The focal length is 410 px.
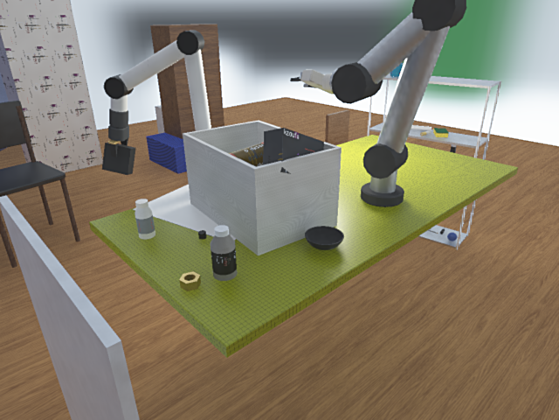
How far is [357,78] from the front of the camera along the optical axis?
3.394ft

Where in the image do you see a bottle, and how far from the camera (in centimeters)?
[223, 255], 86.2 centimeters

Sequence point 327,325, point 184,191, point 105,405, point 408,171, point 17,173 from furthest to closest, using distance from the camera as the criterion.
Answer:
point 17,173, point 327,325, point 408,171, point 184,191, point 105,405

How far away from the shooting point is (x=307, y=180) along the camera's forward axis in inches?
39.03

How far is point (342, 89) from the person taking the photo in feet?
3.51

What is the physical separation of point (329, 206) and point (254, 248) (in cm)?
23.5

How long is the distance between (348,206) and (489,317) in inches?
46.32

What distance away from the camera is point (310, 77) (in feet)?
3.79

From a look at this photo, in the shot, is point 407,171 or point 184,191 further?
point 407,171

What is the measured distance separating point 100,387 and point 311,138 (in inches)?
27.28

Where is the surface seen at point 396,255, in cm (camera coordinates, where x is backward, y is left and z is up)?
(-244.3, -70.5, -27.0)

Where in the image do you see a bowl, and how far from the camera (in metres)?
(324, 237), 1.046 metres

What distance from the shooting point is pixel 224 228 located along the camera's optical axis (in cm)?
86.3

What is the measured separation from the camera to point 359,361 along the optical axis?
1.69m

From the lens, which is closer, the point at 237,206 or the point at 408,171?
the point at 237,206

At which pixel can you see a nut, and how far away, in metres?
(189, 281), 0.855 metres

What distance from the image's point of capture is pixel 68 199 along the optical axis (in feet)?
8.23

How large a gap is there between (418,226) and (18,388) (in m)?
1.61

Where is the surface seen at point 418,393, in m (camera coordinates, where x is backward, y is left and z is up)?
(-1.549, -0.530, -0.696)

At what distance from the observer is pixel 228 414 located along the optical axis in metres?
1.48
